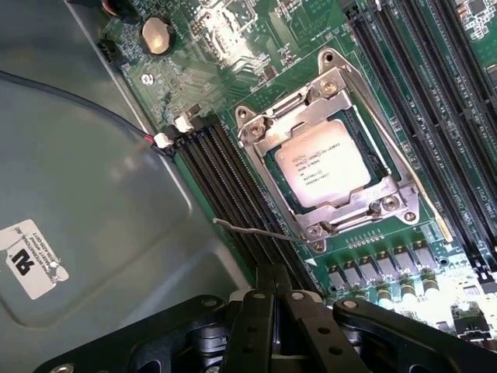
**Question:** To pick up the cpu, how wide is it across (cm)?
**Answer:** 4.3 cm

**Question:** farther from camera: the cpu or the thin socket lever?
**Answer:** the thin socket lever

